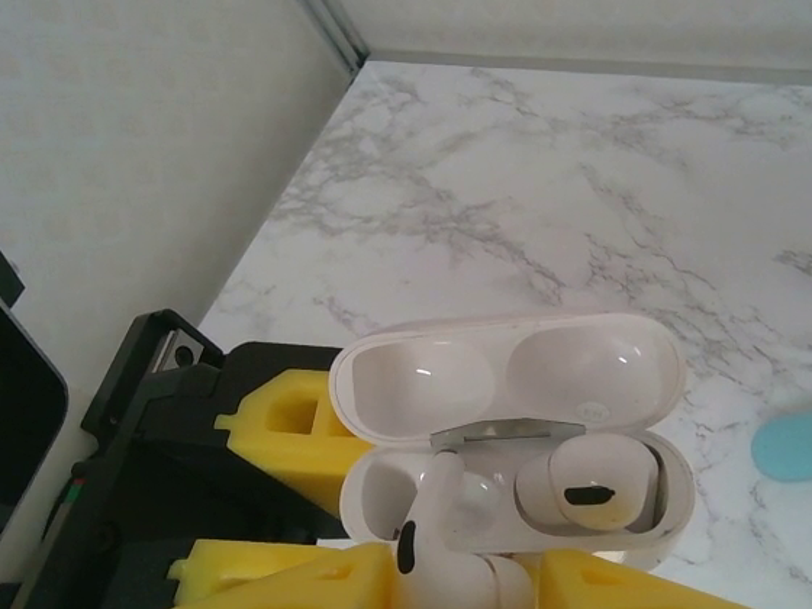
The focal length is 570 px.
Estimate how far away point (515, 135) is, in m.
0.592
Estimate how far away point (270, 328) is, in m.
0.614
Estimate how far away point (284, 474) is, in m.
0.115
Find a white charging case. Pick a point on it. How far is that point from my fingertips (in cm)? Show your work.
Where the fingertips would meet: pixel (472, 563), depth: about 9.4 cm
White charging case: pixel (606, 373), depth: about 9.3 cm
Ahead = object depth - fingertip depth = 9.3 - 9.4 = -0.1 cm
Right of the fingertips: about 2.2 cm
Down from the fingertips: about -3.1 cm
Total distance = sqrt(ahead^2 + right^2 + down^2) = sqrt((-0.1)^2 + 2.2^2 + (-3.1)^2) = 3.8 cm
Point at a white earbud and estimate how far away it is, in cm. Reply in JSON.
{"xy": [453, 598], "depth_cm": 8.2}
